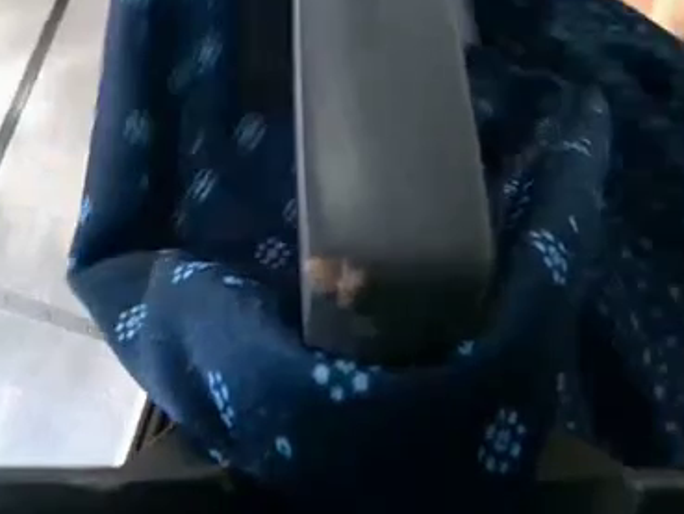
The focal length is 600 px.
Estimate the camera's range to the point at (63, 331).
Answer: 1.575 m
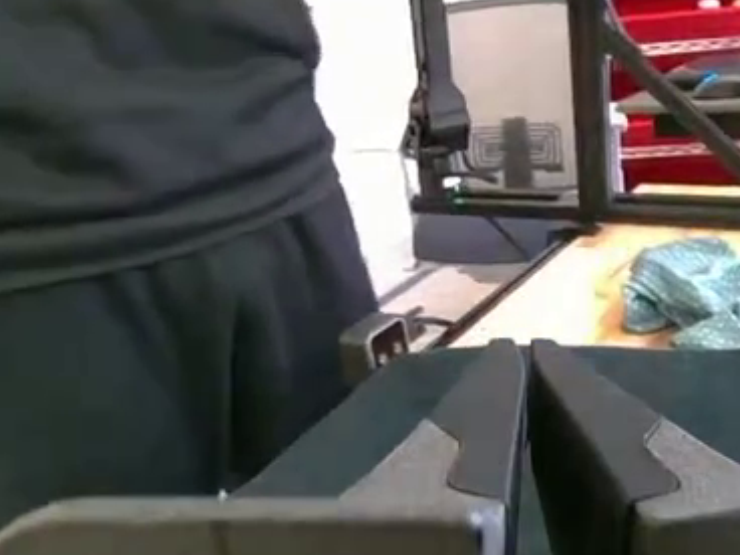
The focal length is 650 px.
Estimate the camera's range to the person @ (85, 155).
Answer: 0.358 m
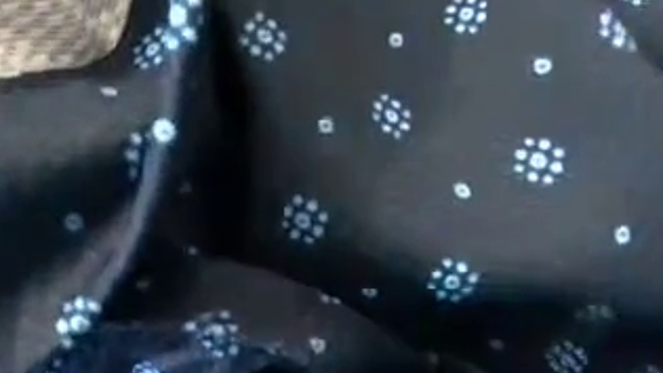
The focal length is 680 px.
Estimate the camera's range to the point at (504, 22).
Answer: 0.119 m
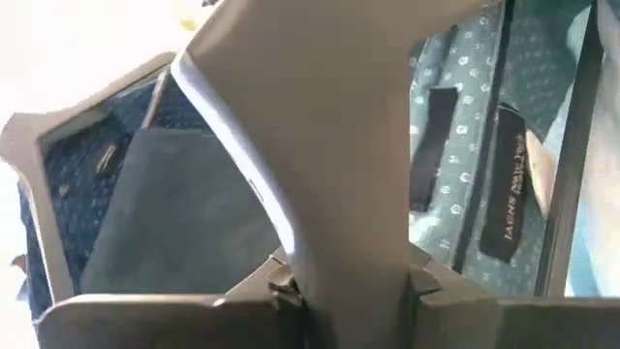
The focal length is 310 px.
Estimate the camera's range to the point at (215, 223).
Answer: 0.482 m
